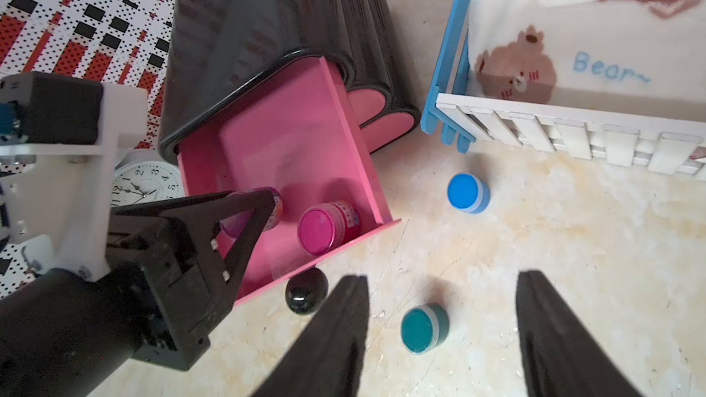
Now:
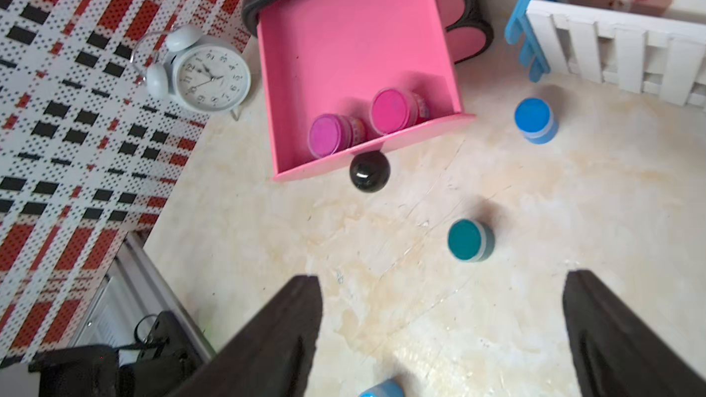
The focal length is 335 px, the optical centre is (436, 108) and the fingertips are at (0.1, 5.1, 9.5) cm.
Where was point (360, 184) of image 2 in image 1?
[297, 308]
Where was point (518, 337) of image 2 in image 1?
out of view
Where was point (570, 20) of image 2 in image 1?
[473, 111]
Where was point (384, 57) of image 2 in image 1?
[307, 173]
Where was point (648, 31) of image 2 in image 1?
[537, 116]
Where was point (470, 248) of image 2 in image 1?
[423, 338]
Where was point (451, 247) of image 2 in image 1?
[405, 341]
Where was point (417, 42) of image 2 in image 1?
[336, 156]
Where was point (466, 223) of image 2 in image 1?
[417, 312]
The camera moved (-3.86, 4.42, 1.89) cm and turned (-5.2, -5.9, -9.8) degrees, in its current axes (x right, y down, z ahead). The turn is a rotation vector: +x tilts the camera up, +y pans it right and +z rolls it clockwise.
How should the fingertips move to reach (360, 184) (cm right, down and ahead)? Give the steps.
Match in image 1: (297, 308)
Lens distortion: small, but non-square pixels can throw off triangulation
Depth ≈ 24.9 cm
Right of the camera ≈ -5.7 cm
Down from the camera ≈ 5.3 cm
From the fingertips = (right, down, depth) - fingertips = (-5.7, 5.3, 24.9) - (0.1, 5.1, 9.5) = (-5.8, 0.2, 15.4) cm
Between the fingers? no
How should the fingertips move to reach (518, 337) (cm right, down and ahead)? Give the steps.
Match in image 1: out of view, so can't triangulate
Depth ≈ 27.7 cm
Right of the camera ≈ 6.7 cm
Down from the camera ≈ 17.7 cm
From the fingertips = (right, down, depth) - fingertips = (6.7, 17.7, 27.7) - (0.1, 5.1, 9.5) = (6.6, 12.6, 18.2) cm
Between the fingers? no
